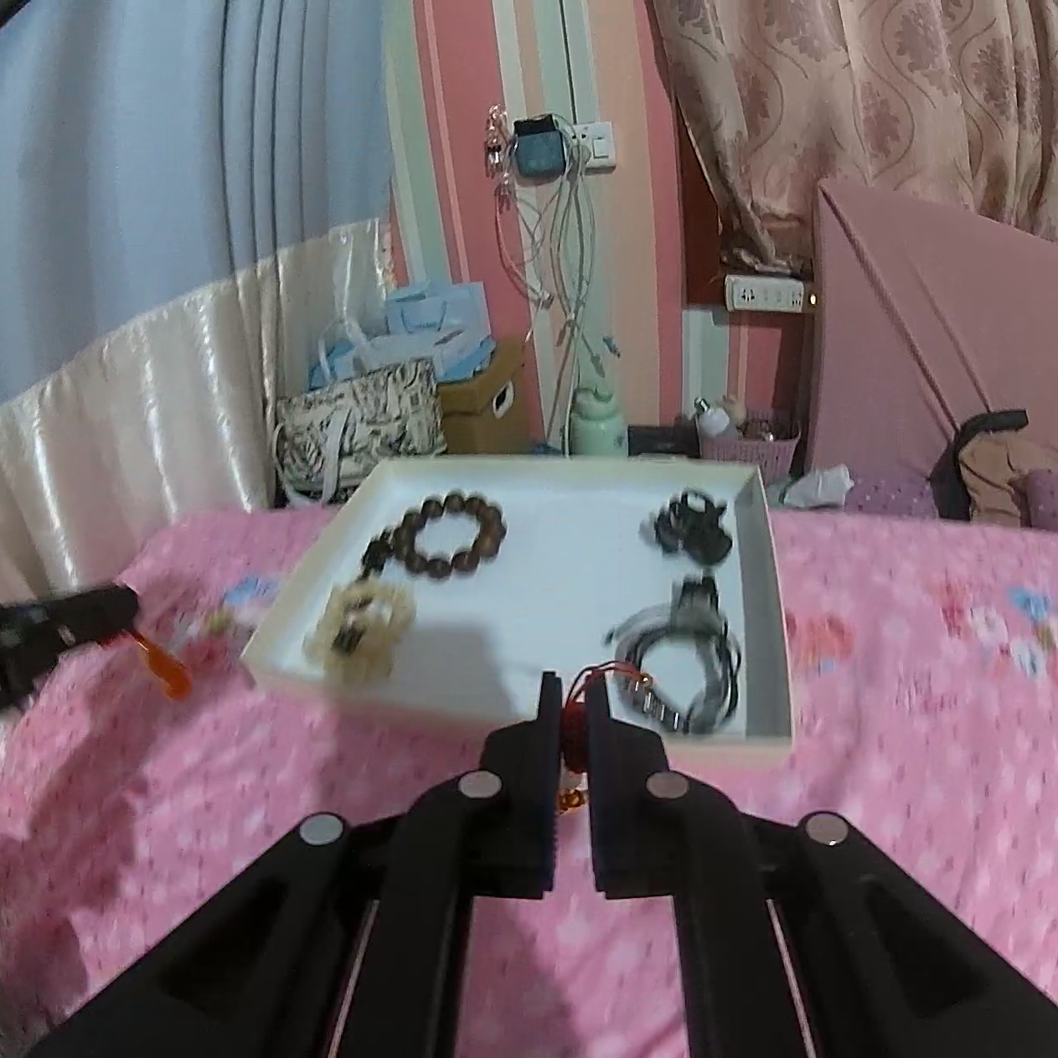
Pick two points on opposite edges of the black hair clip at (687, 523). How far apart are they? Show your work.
Actual size ≈ 5.5 cm
Edge pixels: (657, 513), (731, 538)
Apparent size = sqrt((731 - 657)^2 + (538 - 513)^2) = 78 px
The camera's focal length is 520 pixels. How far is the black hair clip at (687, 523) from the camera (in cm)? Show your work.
Distance = focal length * actual size / apparent size = 520 * 5.5 / 78 = 36.7 cm
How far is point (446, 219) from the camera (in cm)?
82.1
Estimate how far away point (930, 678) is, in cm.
25.3
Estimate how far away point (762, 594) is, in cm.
31.4
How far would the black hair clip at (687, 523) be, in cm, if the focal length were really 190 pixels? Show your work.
Distance = focal length * actual size / apparent size = 190 * 5.5 / 78 = 13.4 cm
